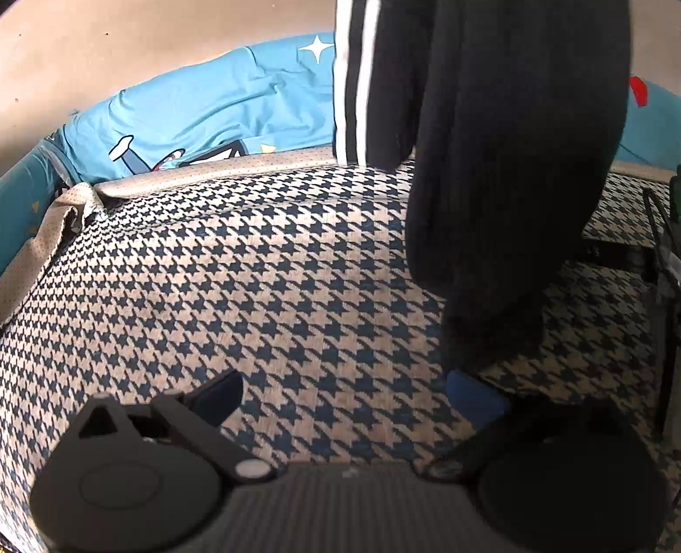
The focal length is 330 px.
<question>Between pixel (197, 499) and pixel (263, 244), which is further from where the shot was taken? Reply in plain English.</question>
<answer>The more distant is pixel (263, 244).</answer>
<question>distance camera pixel (91, 167)
Reply in plain English.</question>
<answer>Maybe 43.1 centimetres.</answer>
<question>What's the depth to pixel (245, 311)? Reply in plain English.</question>
<answer>I'd say 26.1 centimetres.</answer>
<question>Please tell me the depth of pixel (207, 176) as seen from the camera. Reply in plain English.</question>
<answer>I'd say 40.5 centimetres.</answer>
<question>What's the distance from my viewpoint to pixel (133, 253)? Reply in plain English.</question>
<answer>About 32.1 centimetres from the camera.</answer>
<question>Is pixel (132, 356) more distant from the camera than 60 centimetres? True or false?</question>
<answer>false</answer>
